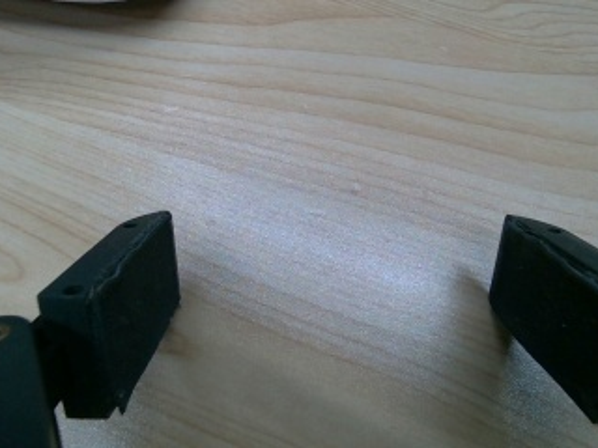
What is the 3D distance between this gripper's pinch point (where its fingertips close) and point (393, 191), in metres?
0.024

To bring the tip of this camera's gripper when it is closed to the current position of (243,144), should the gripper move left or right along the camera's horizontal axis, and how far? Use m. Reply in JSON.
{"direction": "left", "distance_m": 0.026}

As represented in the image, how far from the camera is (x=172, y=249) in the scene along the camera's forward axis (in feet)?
0.288

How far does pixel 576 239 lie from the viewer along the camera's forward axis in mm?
76

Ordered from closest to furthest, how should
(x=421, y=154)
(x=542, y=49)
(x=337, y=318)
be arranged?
(x=337, y=318) → (x=421, y=154) → (x=542, y=49)

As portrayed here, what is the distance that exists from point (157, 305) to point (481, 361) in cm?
7.4

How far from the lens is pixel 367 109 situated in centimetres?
13.0

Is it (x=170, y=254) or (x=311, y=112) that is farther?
(x=311, y=112)

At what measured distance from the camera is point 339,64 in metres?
0.139

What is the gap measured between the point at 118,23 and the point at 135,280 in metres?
0.121

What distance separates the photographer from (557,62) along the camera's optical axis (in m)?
0.140

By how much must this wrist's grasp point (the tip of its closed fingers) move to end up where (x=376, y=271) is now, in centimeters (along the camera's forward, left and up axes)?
(-0.8, -1.1, -0.6)

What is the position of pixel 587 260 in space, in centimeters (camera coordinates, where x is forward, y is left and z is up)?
(6.9, -4.9, -0.6)

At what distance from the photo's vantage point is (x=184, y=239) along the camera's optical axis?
109 mm

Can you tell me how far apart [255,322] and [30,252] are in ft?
0.207

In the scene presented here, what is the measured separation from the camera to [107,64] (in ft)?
0.457

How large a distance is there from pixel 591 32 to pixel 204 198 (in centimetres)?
15.1

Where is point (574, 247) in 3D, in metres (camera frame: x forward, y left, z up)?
(0.073, -0.050, -0.004)

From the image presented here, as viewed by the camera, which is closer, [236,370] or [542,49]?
[236,370]

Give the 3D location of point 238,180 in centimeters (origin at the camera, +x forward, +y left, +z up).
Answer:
(11.8, 1.8, 1.3)

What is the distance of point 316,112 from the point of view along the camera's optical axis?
0.129 m

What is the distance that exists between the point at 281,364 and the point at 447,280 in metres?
0.047

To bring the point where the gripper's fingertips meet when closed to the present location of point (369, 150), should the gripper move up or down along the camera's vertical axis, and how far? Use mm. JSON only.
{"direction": "up", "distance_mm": 29}

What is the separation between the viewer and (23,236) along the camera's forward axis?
0.110 metres

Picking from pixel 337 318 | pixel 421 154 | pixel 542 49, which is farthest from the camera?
pixel 542 49

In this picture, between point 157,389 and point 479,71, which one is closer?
point 157,389
